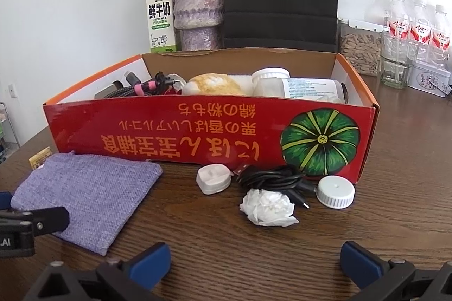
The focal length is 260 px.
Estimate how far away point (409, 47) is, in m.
0.43
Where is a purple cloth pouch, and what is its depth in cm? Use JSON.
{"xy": [100, 192], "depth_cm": 19.1}
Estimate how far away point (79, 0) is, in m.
0.59
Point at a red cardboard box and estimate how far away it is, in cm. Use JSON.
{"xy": [323, 138], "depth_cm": 18.4}
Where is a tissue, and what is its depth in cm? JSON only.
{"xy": [266, 208], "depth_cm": 16.6}
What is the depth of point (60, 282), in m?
0.07
